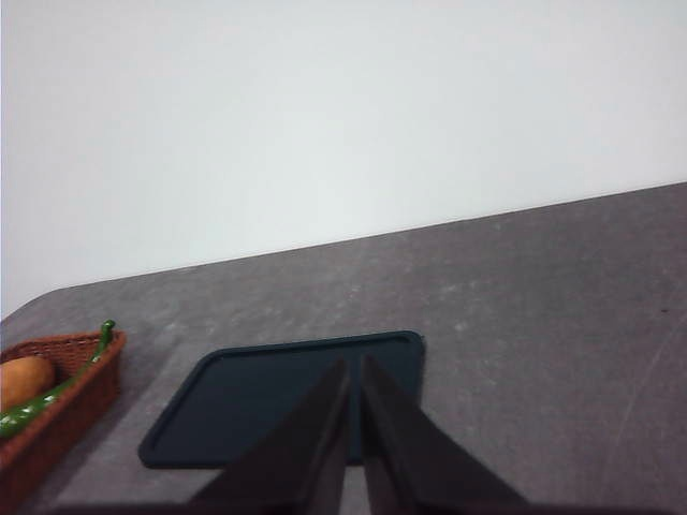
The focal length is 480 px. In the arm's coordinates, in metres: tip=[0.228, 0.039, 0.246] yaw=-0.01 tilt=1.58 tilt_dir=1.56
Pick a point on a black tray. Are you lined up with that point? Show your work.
Black tray: pixel (268, 402)
Going straight down, the gripper lands: below the image
Error right in the image ~ -0.147 m
Error up in the image ~ 0.291 m
Image right, in the arm's axes = (cos(yaw), sin(yaw)) = (cos(-0.01), sin(-0.01)) = (1.000, -0.010)
Image up, in the arm's axes = (-sin(yaw), cos(yaw)) = (0.010, 1.000)
Move = error right * image right + error up * image up = -0.147 * (1.000, -0.010) + 0.291 * (0.010, 1.000) = (-0.144, 0.292) m
Goal = tip + move = (0.228, 0.039) + (-0.144, 0.292) = (0.084, 0.331) m
Distance to move = sqrt((-0.144)**2 + 0.292**2) = 0.326 m
Lined up (within 0.02 m)? 0.326 >= 0.02, so no
